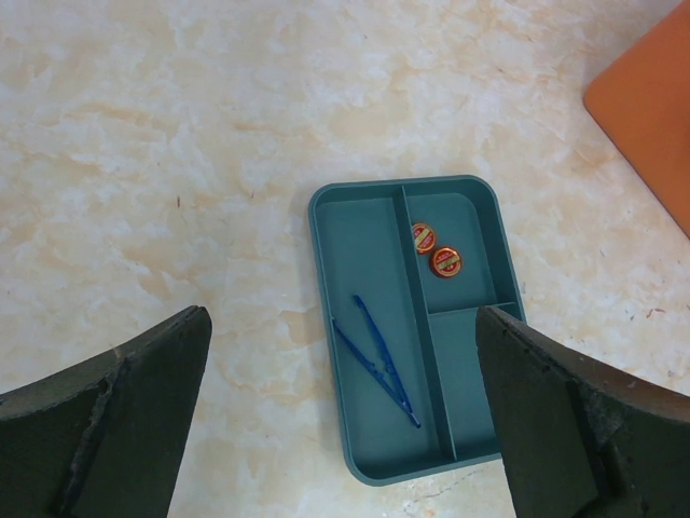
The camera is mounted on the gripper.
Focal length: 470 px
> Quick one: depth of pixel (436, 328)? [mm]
370 millimetres
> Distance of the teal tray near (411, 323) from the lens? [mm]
366 millimetres
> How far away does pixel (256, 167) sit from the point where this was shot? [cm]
37.2 centimetres
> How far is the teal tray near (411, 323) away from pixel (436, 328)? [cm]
2.1 centimetres
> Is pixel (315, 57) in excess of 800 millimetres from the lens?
no
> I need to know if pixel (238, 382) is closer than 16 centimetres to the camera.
no
